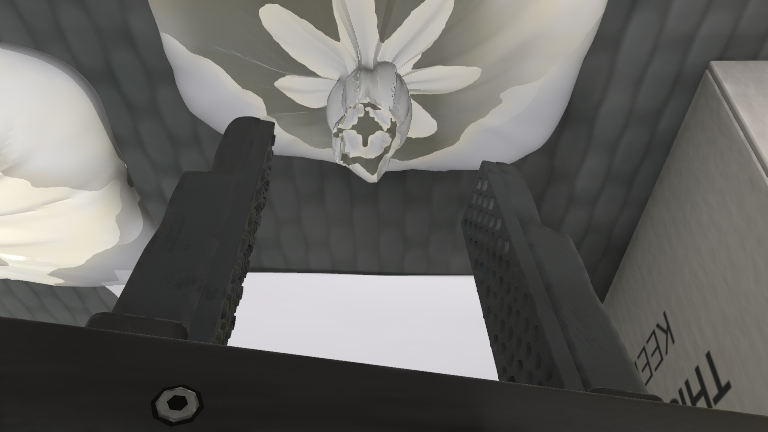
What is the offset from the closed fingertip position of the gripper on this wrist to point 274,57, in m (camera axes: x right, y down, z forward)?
(-0.026, -0.031, 0.007)

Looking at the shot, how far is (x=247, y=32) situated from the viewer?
155mm

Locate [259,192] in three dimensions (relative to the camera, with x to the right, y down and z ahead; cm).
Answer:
(-2.5, -0.5, 11.9)

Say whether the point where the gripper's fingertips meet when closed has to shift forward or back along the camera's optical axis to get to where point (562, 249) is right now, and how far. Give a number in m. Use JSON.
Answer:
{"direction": "back", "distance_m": 0.032}

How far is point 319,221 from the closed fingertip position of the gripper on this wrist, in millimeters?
113

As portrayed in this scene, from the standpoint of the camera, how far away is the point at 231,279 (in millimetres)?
97

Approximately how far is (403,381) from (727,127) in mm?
162

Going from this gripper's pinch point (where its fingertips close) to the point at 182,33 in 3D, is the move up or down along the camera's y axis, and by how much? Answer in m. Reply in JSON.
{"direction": "up", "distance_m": 0.039}

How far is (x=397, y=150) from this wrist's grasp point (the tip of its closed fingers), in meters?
0.032

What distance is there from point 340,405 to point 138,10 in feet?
0.554

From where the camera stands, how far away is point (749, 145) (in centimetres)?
17.3

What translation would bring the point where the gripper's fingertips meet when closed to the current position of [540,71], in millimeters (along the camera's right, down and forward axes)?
(47, -30, 18)

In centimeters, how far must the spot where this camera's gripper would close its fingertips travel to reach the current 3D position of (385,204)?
10.0

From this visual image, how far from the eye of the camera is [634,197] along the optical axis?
24.5 centimetres

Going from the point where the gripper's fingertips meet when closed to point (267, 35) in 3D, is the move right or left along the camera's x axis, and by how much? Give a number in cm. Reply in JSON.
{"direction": "left", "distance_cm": 2.7}

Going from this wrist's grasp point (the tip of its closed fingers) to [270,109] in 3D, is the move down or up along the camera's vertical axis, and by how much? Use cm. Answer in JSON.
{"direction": "up", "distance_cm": 2.1}

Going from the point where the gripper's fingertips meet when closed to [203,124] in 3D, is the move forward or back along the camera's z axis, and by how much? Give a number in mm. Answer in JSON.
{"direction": "forward", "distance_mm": 71}

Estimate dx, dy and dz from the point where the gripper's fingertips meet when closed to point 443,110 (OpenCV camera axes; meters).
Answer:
(0.020, -0.020, 0.022)

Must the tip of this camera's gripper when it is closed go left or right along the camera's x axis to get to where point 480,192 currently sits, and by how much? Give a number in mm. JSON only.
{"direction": "right", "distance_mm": 26}

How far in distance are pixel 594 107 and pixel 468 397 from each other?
0.555 ft
